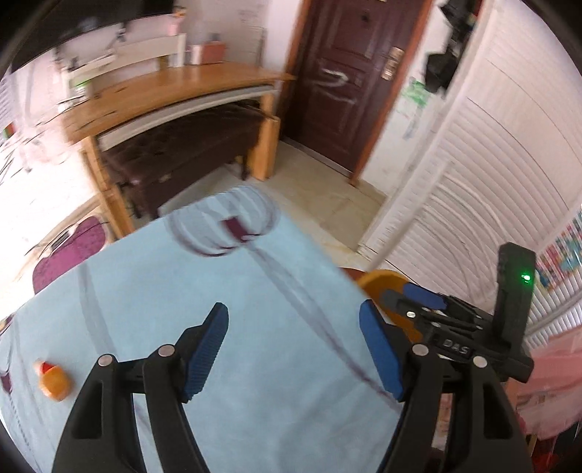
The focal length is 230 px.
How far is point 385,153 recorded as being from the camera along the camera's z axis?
1421 millimetres

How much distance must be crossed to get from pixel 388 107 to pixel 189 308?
1.55m

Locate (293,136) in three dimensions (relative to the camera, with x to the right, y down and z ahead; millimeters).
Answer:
(25, -884, 1850)

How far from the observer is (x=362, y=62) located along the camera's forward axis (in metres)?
1.14

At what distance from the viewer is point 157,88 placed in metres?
0.66

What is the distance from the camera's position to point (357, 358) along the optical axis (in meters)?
0.20

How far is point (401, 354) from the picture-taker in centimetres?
6.9

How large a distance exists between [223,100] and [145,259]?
86.2 centimetres

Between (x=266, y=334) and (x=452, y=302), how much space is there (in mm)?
215

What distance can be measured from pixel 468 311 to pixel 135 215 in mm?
1381

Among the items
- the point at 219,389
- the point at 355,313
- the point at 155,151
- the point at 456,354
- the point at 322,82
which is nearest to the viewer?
the point at 456,354

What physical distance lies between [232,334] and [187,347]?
5.12 inches

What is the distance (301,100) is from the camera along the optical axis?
5.249 feet

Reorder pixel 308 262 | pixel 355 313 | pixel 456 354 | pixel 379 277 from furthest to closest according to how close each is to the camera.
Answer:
1. pixel 379 277
2. pixel 308 262
3. pixel 355 313
4. pixel 456 354

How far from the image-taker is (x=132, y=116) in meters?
0.54

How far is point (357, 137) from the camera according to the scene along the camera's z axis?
1.52 m

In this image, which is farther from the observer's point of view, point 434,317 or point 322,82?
point 322,82

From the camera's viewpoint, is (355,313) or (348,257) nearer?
(355,313)

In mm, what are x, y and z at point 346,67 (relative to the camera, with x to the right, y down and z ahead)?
(387, -1200, 1229)

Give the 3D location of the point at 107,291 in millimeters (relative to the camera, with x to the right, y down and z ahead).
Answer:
(-199, 56, 180)

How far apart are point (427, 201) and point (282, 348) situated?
1.594 ft

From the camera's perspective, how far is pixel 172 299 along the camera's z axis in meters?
0.20

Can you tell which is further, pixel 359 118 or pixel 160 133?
pixel 359 118
